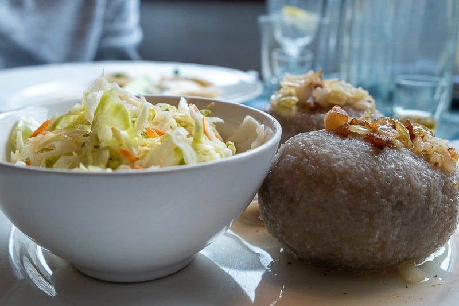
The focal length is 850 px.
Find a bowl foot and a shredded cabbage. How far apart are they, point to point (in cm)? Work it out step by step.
Bowl foot: at (133, 274), depth ≈ 33.7 cm
Shredded cabbage: at (124, 134), depth ≈ 33.3 cm
Gap in the image plane ≈ 5.6 cm
Depth gap = 33.7 - 33.3 = 0.4 cm
Total distance = √(gap in the image plane² + depth gap²) = √(5.6² + 0.4²) = 5.6 cm
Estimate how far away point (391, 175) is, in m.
0.337
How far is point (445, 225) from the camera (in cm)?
34.8
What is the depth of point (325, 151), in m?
0.347
